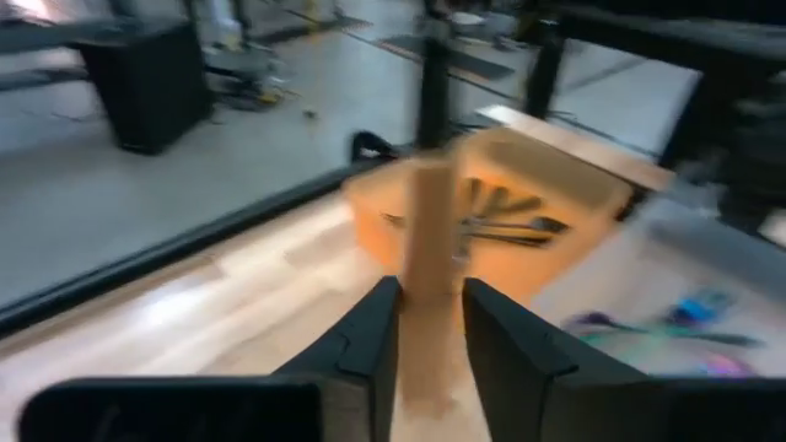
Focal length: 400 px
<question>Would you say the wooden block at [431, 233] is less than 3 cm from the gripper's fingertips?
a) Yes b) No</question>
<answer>a) Yes</answer>
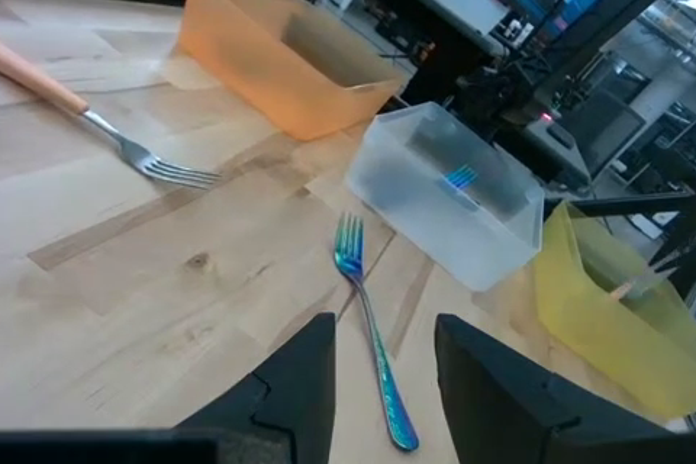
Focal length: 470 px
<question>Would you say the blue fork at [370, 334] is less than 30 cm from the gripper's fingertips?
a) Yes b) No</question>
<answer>a) Yes</answer>
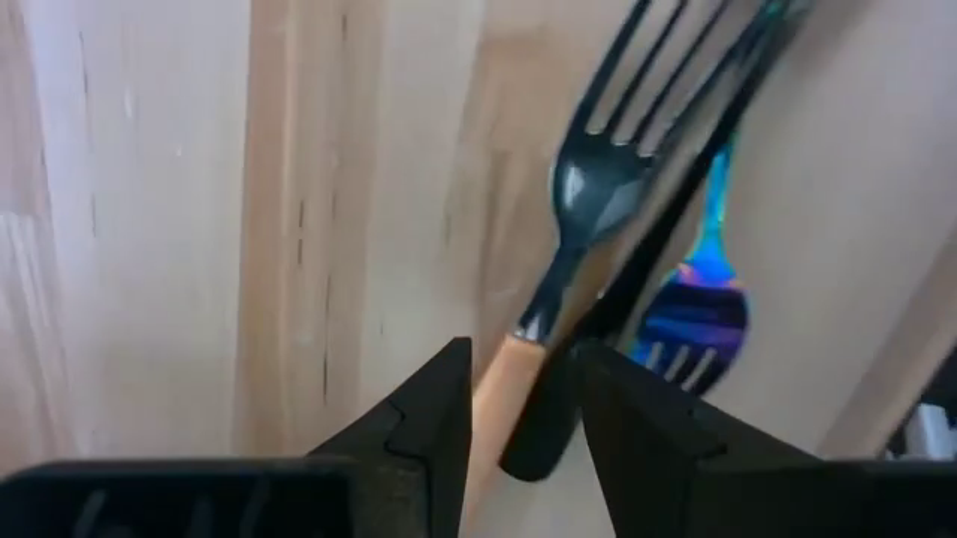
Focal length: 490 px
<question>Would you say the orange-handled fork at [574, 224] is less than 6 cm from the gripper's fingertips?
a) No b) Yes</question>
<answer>b) Yes</answer>
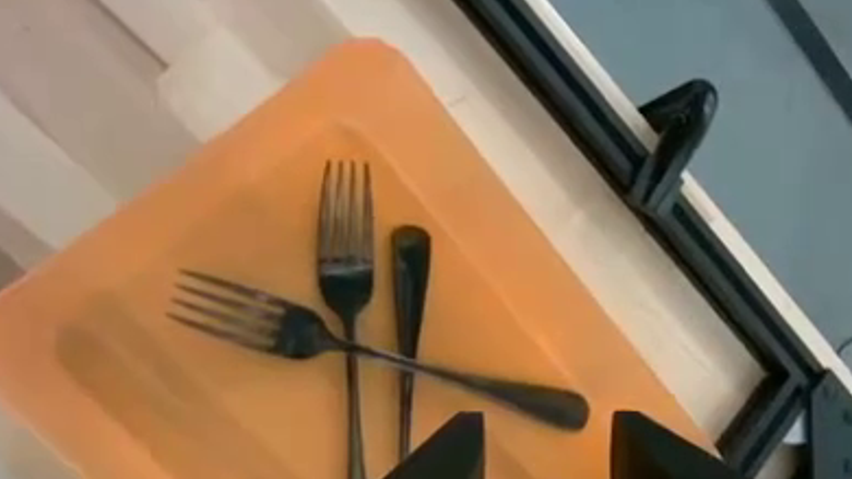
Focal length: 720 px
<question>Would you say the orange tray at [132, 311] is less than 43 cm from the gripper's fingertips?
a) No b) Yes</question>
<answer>b) Yes</answer>
